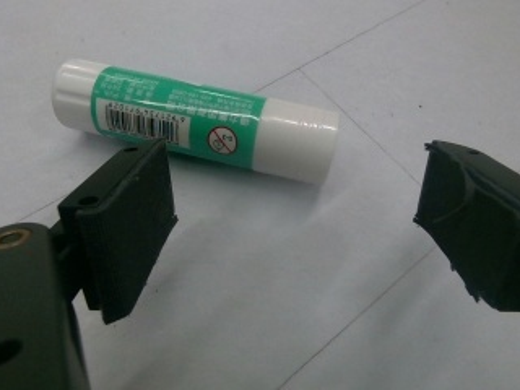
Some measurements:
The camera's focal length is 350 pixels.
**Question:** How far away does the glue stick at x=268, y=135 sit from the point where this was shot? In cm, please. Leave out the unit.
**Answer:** 11.6

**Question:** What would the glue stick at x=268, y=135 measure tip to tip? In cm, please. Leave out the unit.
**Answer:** 9.7

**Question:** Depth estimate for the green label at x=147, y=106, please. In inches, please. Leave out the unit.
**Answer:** 4.6

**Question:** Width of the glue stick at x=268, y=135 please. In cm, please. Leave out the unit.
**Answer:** 2.3

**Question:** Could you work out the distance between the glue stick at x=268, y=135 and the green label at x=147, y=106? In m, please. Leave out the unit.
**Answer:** 0.041

